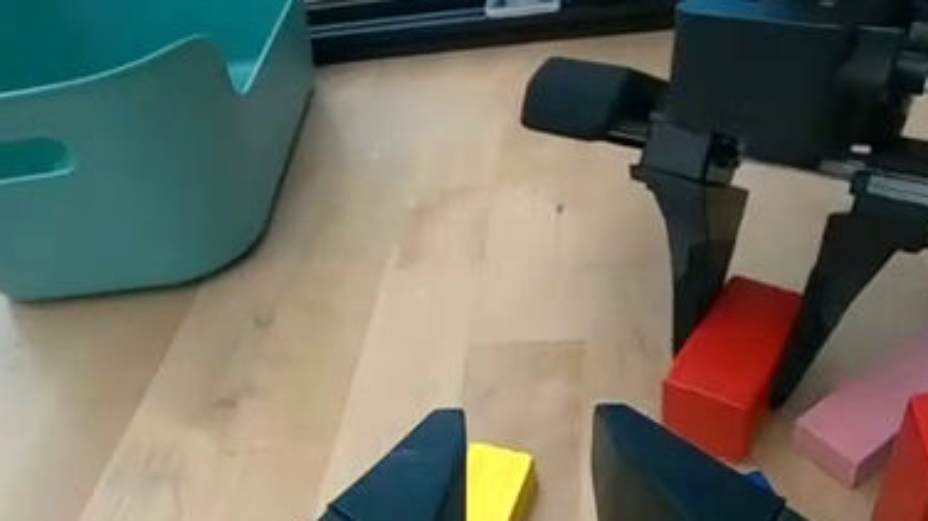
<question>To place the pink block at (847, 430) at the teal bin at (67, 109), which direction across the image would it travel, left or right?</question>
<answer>Left.</answer>
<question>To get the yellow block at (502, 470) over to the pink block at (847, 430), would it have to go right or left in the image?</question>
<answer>Right.</answer>
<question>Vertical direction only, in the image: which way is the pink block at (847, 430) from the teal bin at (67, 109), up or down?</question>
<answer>Down.</answer>
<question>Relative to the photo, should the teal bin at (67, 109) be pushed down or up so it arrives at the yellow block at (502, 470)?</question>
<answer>Down.</answer>
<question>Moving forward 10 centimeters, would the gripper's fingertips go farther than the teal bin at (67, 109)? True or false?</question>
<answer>False.</answer>
